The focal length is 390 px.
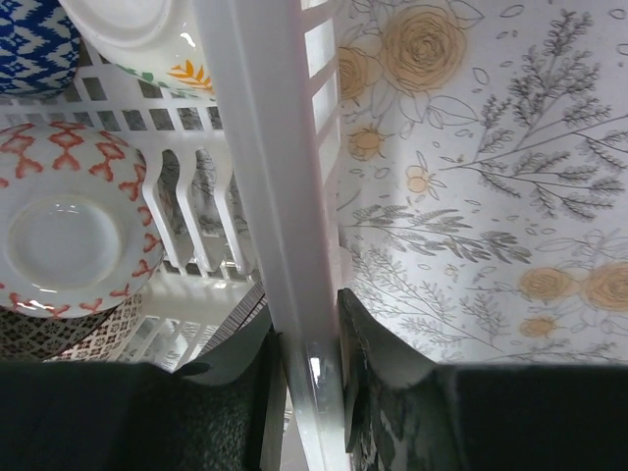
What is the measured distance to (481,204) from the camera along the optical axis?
0.222 m

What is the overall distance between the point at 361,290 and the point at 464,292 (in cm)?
7.2

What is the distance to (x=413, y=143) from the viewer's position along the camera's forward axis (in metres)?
0.212

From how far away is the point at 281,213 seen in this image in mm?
85

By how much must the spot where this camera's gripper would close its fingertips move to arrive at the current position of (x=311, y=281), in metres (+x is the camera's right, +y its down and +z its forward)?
(-0.001, -0.009, -0.056)

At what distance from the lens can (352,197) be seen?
243mm

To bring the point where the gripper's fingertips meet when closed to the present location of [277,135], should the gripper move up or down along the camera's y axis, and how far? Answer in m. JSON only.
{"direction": "up", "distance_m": 0.039}

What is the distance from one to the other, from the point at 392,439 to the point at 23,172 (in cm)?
20.6

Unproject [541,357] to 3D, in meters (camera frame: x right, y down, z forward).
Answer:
(0.163, 0.086, 0.278)

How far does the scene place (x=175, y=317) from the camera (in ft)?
1.003

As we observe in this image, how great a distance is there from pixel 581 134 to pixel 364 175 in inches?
4.39

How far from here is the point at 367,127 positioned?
0.701ft

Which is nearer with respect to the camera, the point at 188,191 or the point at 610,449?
the point at 610,449

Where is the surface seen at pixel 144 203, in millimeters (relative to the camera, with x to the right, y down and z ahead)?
(-96, -21, 213)

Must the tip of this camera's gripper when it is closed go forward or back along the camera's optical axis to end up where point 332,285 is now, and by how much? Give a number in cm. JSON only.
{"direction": "back", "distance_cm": 5.3}

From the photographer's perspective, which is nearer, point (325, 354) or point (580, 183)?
point (325, 354)

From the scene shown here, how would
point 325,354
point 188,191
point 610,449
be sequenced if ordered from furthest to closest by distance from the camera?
point 188,191 → point 325,354 → point 610,449

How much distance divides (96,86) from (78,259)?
0.101 meters

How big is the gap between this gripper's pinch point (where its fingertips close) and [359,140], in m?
0.106

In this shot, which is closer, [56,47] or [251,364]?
[251,364]

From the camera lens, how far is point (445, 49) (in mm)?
181

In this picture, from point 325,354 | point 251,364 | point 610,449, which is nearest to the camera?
point 610,449

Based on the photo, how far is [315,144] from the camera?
7.9 centimetres

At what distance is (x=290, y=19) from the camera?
6.5 cm

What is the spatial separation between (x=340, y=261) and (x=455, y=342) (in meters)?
0.113

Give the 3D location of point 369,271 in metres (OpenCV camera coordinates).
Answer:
(0.037, 0.022, 0.274)
